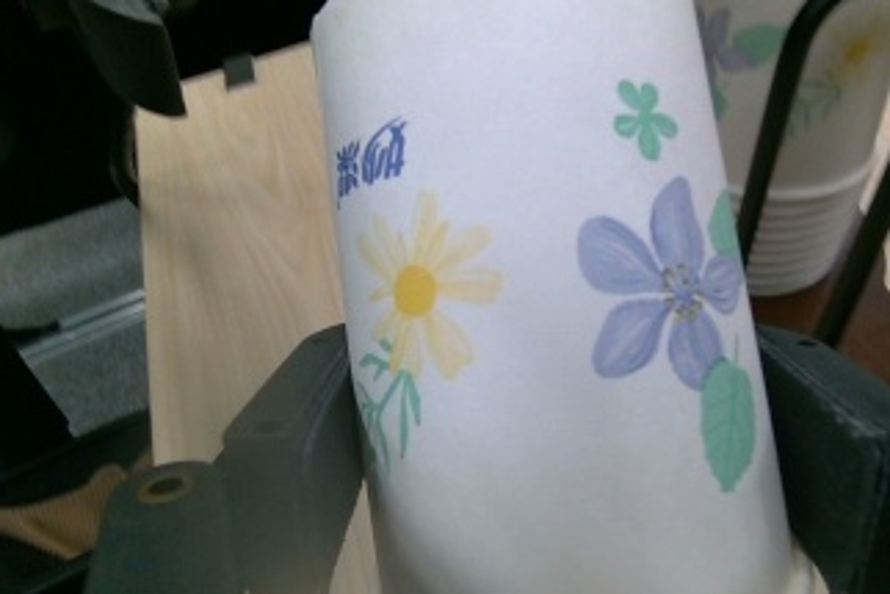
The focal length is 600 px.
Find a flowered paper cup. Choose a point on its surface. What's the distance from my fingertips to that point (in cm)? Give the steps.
Where the fingertips would meet: at (549, 360), depth ≈ 11.2 cm
Flowered paper cup: at (581, 526), depth ≈ 5.5 cm
Forward = object depth − fingertip depth = 5.5 − 11.2 = -5.7 cm
Right of the fingertips ≈ -0.1 cm
Down from the fingertips ≈ 1.2 cm
Total distance = √(forward² + right² + down²) = √((-5.7)² + (-0.1)² + 1.2²) = 5.8 cm
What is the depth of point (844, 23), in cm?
15.0
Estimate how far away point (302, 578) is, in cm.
6.3
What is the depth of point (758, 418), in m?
0.06
